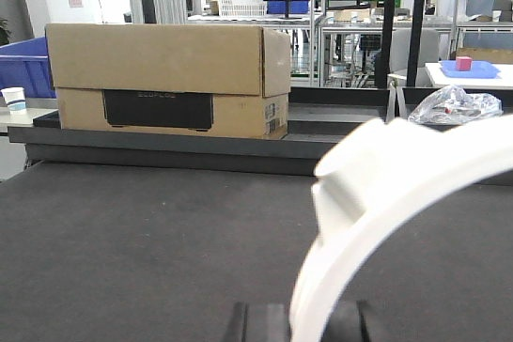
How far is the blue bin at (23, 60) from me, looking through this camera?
about 61.1 inches
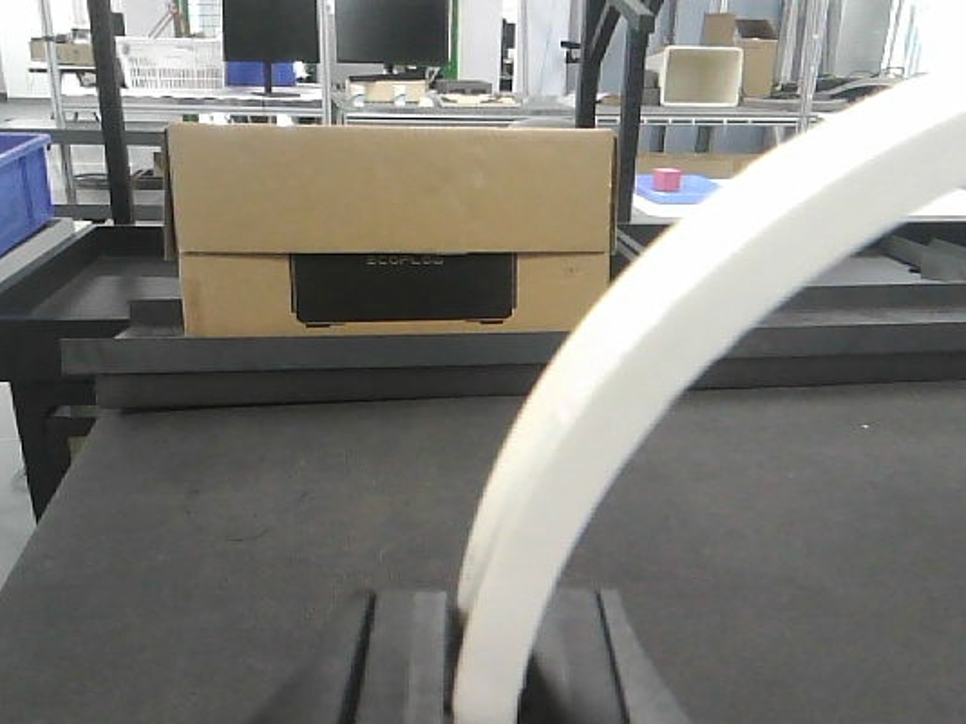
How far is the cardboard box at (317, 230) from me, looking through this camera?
about 35.3 inches
